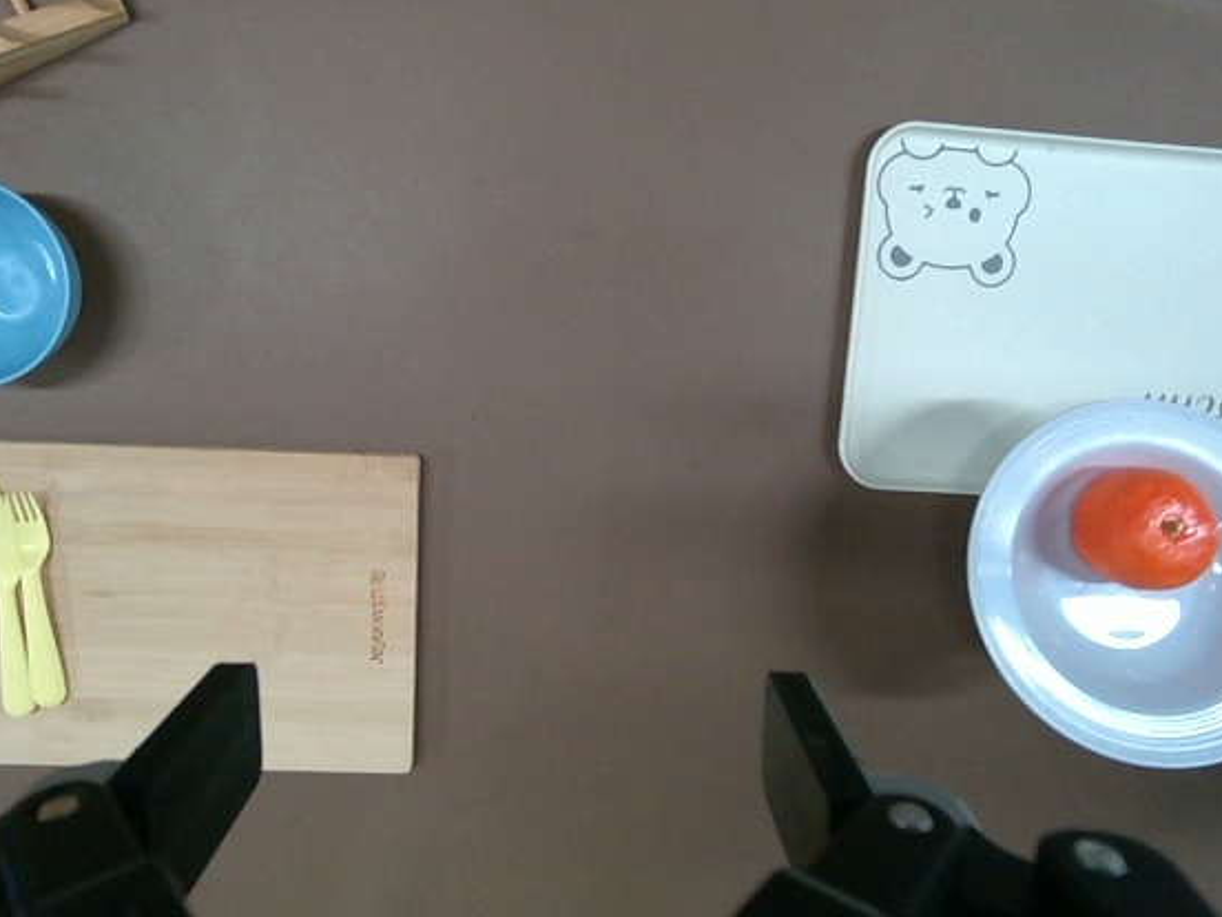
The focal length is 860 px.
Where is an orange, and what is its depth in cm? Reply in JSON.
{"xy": [1147, 530], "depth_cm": 51.2}
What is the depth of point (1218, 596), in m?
0.567
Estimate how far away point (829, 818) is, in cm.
11.4
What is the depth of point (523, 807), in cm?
65.3
